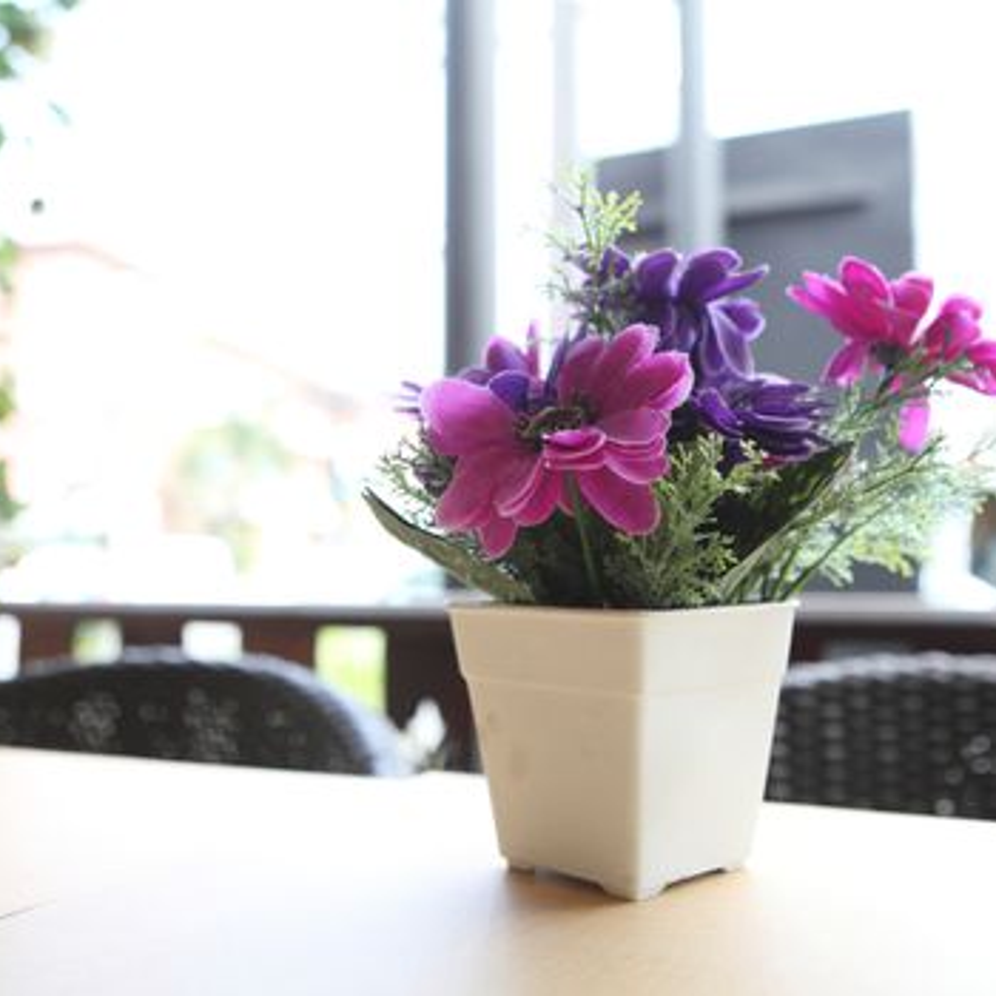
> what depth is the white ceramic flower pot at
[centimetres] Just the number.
42.2
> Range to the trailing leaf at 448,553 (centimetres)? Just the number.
44.2
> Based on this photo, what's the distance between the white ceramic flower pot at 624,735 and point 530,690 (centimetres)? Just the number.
2.9
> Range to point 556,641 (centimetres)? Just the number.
42.7
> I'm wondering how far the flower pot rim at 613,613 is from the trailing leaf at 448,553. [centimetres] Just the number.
4.9
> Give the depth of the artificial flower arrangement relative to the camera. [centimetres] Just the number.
42.6
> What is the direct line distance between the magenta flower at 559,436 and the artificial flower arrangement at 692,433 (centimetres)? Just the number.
5.2
